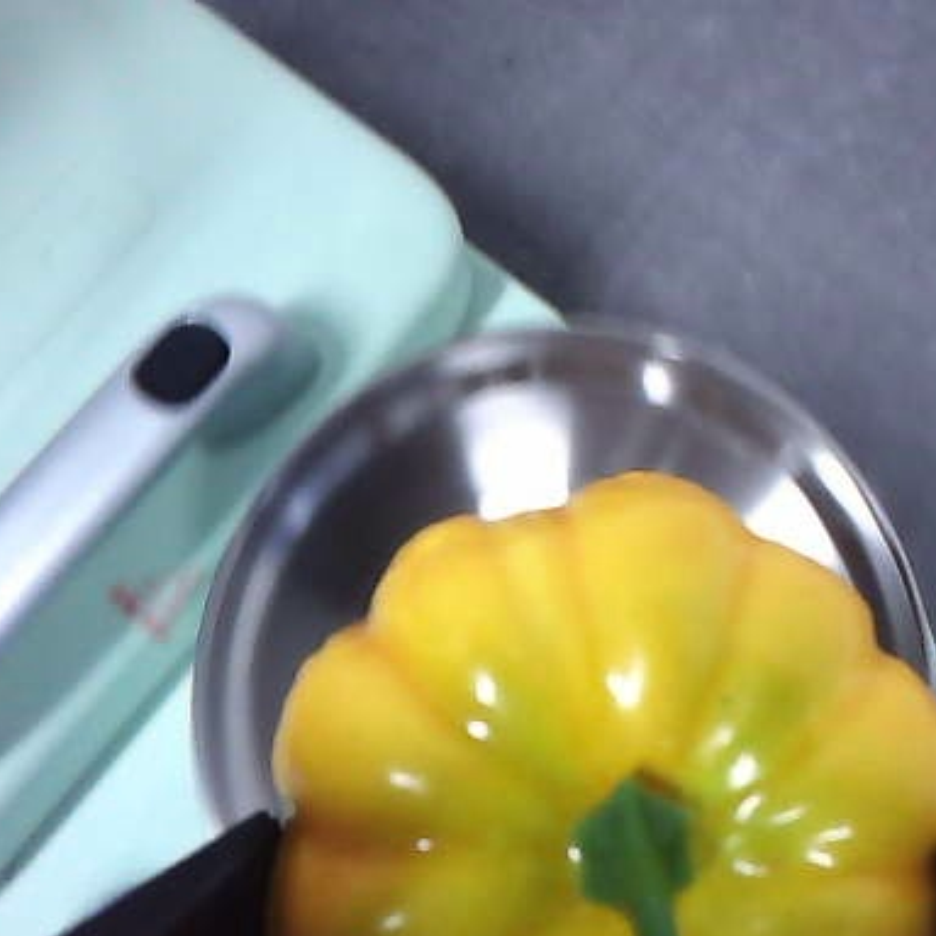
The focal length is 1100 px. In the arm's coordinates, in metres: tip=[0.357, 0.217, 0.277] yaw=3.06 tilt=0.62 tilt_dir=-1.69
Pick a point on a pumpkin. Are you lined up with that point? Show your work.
Pumpkin: pixel (620, 815)
Going straight down, the gripper lands at: (613, 845)
Offset right in the picture ≈ -0.001 m
Offset up in the picture ≈ 0.002 m
Picture right, in the arm's axes = (cos(yaw), sin(yaw)) = (cos(3.06), sin(3.06)) = (-0.997, 0.082)
Picture up, in the arm's axes = (-sin(yaw), cos(yaw)) = (-0.082, -0.997)
Move = offset right × picture right + offset up × picture up = -0.001 × (-0.997, 0.082) + 0.002 × (-0.082, -0.997) = (0.001, -0.002) m
New position = tip + move = (0.357, 0.217) + (0.001, -0.002) = (0.358, 0.215) m
Length of the move = √(0.001² + (-0.002)²) = 0.002 m
Lined up (within 0.02 m)? 0.002 < 0.02, so yes
